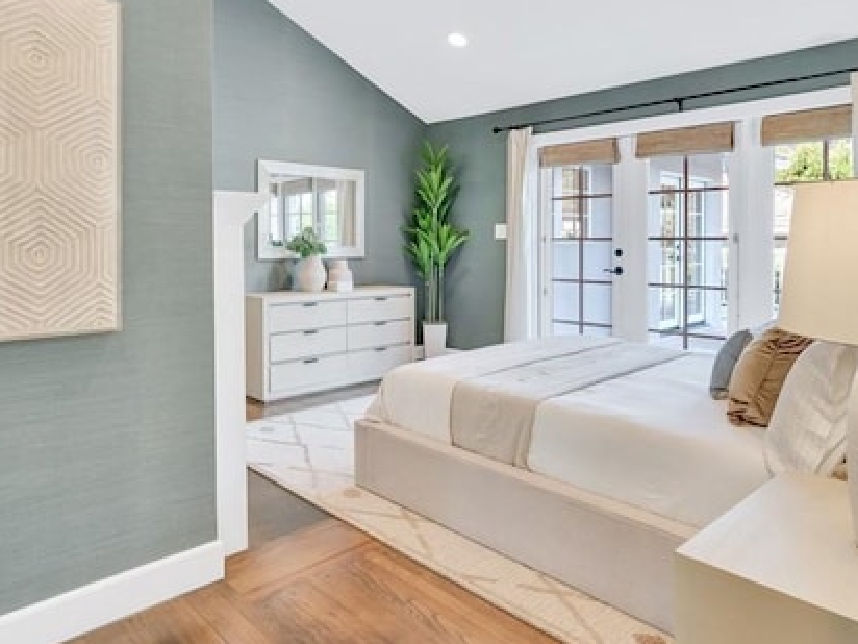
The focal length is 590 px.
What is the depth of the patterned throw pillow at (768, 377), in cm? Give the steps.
Edge pixels: (785, 331), (735, 424)
Actual size ≈ 33.1 cm
Size in the image = √((785 − 735)² + (424 − 331)²) = 106 px
Distance = focal length × actual size / size in the image = 590 × 33.1 / 106 = 184.2 cm
